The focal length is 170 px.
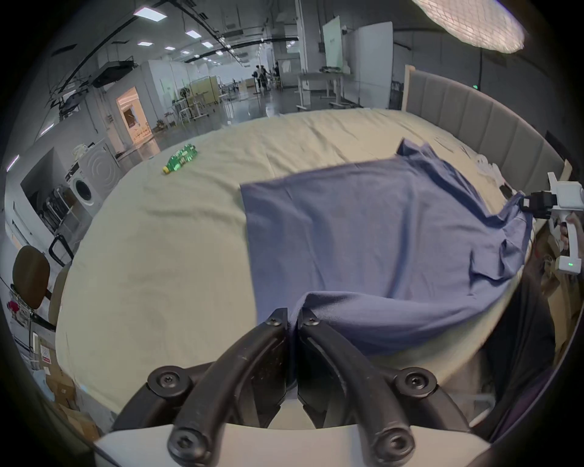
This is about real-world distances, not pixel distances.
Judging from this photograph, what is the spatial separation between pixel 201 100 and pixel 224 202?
6.310m

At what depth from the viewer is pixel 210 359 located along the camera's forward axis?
164 mm

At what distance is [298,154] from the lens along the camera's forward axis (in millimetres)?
442

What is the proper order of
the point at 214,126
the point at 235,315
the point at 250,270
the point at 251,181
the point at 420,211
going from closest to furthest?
the point at 235,315 → the point at 250,270 → the point at 420,211 → the point at 251,181 → the point at 214,126

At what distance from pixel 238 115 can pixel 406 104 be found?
11.559 ft

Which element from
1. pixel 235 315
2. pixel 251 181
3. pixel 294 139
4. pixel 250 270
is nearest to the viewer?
pixel 235 315

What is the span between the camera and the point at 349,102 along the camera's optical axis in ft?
9.908

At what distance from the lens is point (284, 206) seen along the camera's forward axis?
0.308m

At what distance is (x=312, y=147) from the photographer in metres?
0.468

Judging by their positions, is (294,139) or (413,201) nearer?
(413,201)

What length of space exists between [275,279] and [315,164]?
300mm

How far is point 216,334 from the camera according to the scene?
18.5cm

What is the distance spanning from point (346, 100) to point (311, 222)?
4419 millimetres

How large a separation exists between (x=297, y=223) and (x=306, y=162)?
0.692ft

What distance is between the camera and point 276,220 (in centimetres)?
28.8

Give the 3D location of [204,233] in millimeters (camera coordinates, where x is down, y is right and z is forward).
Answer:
(-1, -160, 292)

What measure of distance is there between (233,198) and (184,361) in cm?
30.6

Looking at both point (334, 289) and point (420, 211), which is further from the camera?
point (420, 211)

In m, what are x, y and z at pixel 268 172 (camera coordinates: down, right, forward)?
(-0.148, -0.056, 0.395)

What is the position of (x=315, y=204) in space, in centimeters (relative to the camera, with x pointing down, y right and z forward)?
(-5.3, 4.2, 30.7)

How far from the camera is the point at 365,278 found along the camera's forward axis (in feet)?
0.698

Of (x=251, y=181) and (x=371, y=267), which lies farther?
(x=251, y=181)

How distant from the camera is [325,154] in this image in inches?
17.08
